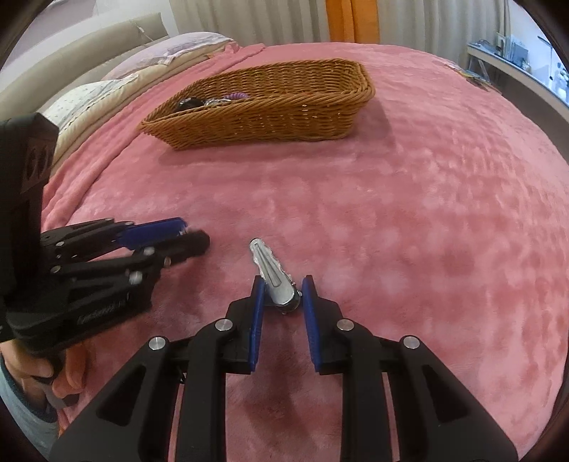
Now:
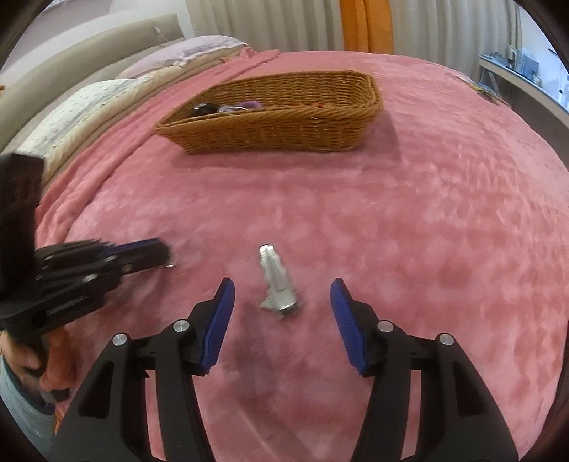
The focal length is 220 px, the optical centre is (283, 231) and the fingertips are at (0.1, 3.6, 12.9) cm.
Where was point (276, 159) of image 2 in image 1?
[265, 150]
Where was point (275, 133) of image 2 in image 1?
[263, 123]
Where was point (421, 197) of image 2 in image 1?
[419, 183]
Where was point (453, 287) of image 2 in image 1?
[457, 274]
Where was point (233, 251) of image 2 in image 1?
[225, 249]
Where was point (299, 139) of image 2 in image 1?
[289, 129]
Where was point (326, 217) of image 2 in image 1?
[321, 207]
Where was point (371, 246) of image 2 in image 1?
[370, 235]
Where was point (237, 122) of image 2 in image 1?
[224, 113]
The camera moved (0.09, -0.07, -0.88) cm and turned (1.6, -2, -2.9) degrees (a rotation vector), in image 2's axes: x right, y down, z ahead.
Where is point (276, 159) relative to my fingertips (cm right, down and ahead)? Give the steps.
Same point in image 1: (265, 150)
Lens distortion: small
Without the rotation = (265, 150) rotated by (-1.6, 2, 2.9) degrees = (277, 156)
Parallax in y = 156 - 159 = -3 px, too small to triangulate
Depth: about 23.1 cm
Right of the camera: about -0.8 cm
Down from the camera: about -7.8 cm
Offset = (right, down, depth) - fingertips = (-0.8, -7.8, 23.1) - (0.1, 3.6, 12.9) = (-0.9, -11.4, 10.2) cm
Between the fingers? no
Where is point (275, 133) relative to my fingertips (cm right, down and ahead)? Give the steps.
Same point in image 1: (263, 123)
Lens distortion: small
Without the rotation = (263, 123) rotated by (-1.6, 2, 2.9) degrees = (276, 130)
Parallax in y = 130 - 133 = -3 px, too small to triangulate
Depth: about 21.5 cm
Right of the camera: about -0.9 cm
Down from the camera: about -10.3 cm
Offset = (right, down, depth) - fingertips = (-0.9, -10.3, 21.5) - (0.1, 3.6, 12.9) = (-1.0, -13.9, 8.6) cm
Between the fingers? no
